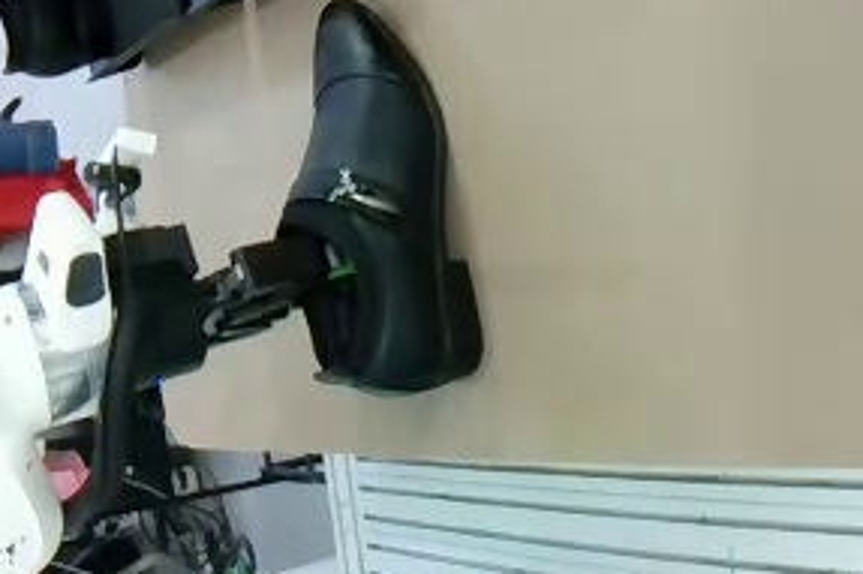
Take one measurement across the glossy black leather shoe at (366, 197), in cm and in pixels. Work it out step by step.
Physical size ≈ 10.2 cm
Edge pixels: (283, 213), (443, 184)
Apparent size = √((443 - 283)² + (213 - 184)²) = 163 px
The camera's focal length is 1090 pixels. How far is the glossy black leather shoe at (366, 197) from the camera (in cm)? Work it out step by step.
Distance = focal length × physical size / apparent size = 1090 × 10.2 / 163 = 68.2 cm
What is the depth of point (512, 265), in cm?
66.7
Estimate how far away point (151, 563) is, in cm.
341.3
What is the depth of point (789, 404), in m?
0.531
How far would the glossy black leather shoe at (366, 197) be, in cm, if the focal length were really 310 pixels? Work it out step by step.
Distance = focal length × physical size / apparent size = 310 × 10.2 / 163 = 19.4 cm
